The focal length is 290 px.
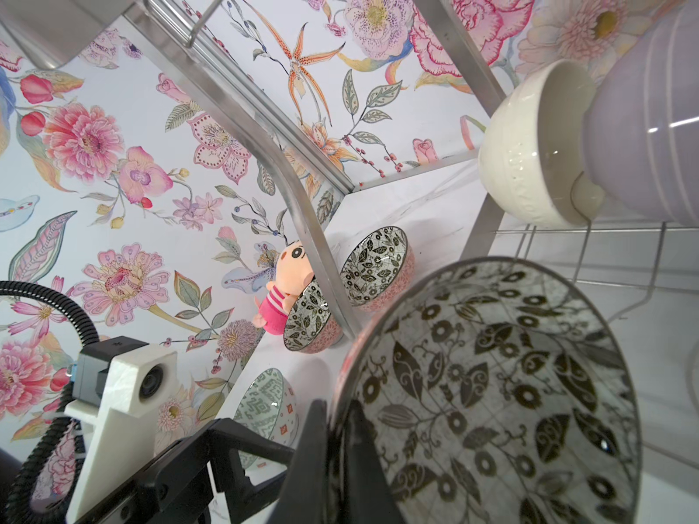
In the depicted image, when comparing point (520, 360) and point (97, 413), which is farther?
point (97, 413)

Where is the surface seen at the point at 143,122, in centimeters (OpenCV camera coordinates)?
(-41.6, -26.3, 55.1)

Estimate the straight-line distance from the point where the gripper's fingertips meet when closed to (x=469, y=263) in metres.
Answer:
0.068

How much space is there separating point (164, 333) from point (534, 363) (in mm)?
665

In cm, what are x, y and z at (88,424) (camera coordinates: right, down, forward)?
(-15.7, 9.1, 17.0)

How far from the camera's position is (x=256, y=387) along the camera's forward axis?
442mm

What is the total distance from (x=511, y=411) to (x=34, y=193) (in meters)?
0.729

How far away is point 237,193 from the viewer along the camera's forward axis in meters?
0.661

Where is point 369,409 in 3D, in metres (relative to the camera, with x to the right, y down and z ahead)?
(0.008, 0.060, 0.130)

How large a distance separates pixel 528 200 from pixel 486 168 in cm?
4.1

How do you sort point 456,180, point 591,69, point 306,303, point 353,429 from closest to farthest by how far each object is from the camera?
point 353,429 < point 591,69 < point 456,180 < point 306,303

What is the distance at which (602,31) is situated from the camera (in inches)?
12.03

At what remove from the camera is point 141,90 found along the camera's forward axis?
0.545 m

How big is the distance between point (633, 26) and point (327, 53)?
1.275 feet

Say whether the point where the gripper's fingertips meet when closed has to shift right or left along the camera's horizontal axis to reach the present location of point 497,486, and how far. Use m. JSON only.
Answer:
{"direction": "right", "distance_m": 0.069}

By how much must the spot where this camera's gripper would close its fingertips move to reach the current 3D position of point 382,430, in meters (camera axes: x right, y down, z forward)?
(0.021, 0.024, 0.038)

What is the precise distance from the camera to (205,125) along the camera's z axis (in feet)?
2.014

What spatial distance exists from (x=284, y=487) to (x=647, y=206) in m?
0.224

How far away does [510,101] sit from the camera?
8.30 inches

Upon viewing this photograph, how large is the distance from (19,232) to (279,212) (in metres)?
0.471

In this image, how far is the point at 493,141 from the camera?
22.1 cm

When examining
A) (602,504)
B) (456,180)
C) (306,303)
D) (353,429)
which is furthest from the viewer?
(306,303)

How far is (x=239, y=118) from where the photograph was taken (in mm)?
160

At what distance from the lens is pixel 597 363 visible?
0.391 ft

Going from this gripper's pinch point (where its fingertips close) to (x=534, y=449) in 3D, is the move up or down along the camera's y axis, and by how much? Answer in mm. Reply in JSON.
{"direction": "down", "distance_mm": 29}

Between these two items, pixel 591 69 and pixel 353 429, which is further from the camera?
pixel 591 69

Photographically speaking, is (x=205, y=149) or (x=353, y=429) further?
(x=205, y=149)
